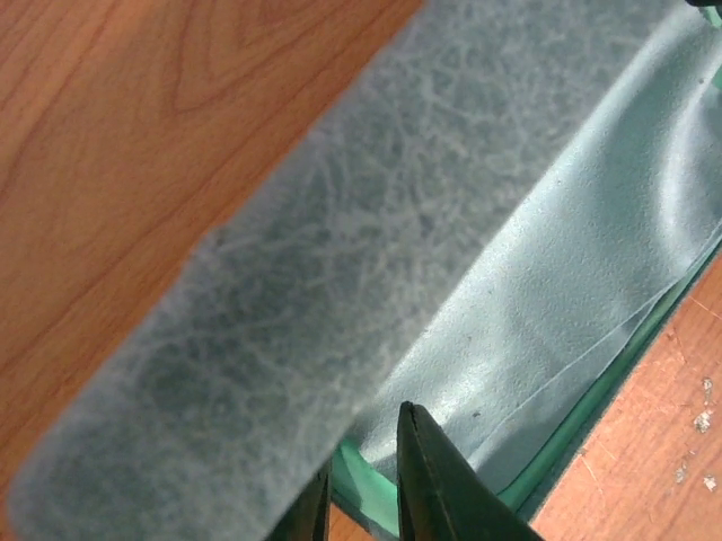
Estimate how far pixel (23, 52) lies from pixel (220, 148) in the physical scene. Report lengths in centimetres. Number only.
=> 5.5
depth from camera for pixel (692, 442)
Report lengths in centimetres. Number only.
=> 12.2
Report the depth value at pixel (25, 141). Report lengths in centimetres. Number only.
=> 11.0
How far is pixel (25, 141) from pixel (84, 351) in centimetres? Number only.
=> 5.5
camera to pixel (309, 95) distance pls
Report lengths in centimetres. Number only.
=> 11.9
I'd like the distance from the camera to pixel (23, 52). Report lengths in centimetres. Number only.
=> 11.1
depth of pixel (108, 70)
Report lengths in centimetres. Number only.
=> 11.3
